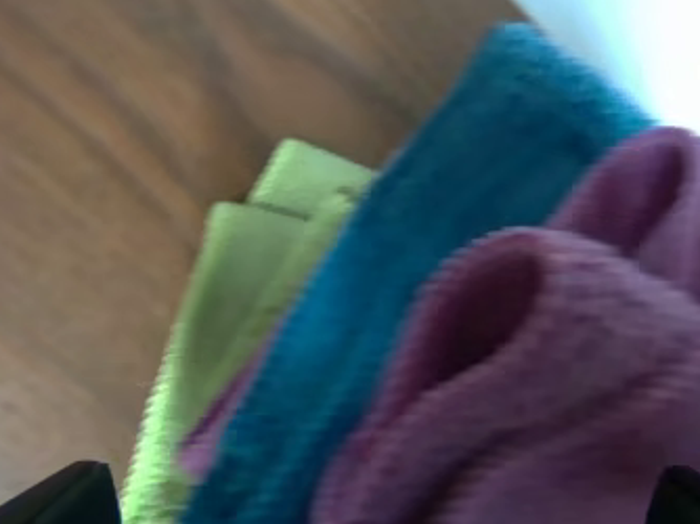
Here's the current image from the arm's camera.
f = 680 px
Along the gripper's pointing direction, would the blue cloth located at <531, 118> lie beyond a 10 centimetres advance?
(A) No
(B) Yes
(A)
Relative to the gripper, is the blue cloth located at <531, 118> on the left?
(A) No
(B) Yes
(A)
